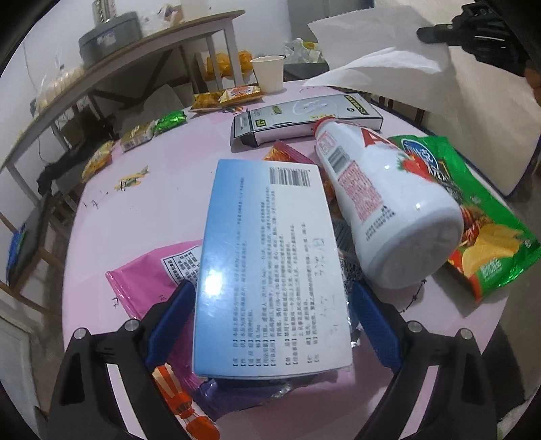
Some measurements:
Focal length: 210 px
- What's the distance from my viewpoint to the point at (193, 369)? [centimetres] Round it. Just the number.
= 6
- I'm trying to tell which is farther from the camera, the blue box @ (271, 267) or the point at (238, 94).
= point at (238, 94)
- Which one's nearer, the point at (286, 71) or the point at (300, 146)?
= point at (300, 146)
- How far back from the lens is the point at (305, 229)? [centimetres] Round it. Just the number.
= 11
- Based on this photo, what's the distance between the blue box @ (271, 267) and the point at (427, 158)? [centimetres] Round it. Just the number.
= 22
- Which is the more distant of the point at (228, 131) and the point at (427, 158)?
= point at (228, 131)
